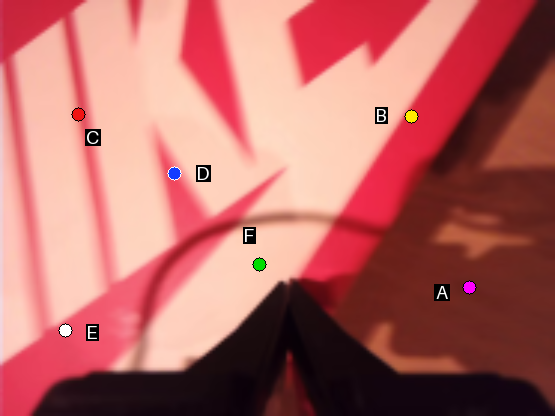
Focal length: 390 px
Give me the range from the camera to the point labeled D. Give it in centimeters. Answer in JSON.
{"result_cm": 15.1}
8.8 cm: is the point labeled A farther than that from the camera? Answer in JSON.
{"result": true}
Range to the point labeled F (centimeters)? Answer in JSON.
{"result_cm": 14.2}
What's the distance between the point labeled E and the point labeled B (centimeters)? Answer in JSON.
{"result_cm": 15.1}
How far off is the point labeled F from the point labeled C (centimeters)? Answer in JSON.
{"result_cm": 9.6}
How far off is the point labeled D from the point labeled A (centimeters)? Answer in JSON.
{"result_cm": 11.4}
